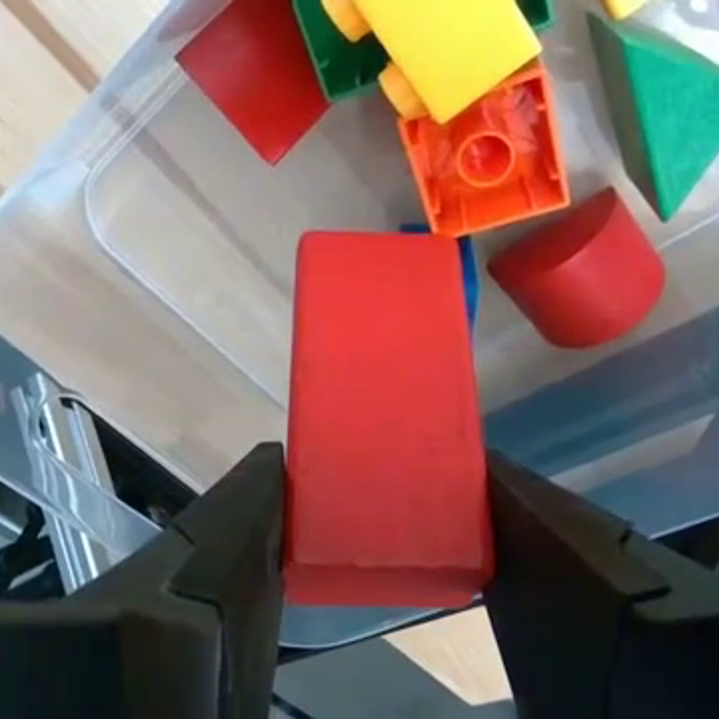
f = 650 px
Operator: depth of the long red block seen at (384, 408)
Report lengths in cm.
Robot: 9.7 centimetres
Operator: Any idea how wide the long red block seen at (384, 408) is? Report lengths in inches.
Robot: 1.1 inches
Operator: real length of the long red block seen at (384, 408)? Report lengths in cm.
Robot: 6.1 centimetres
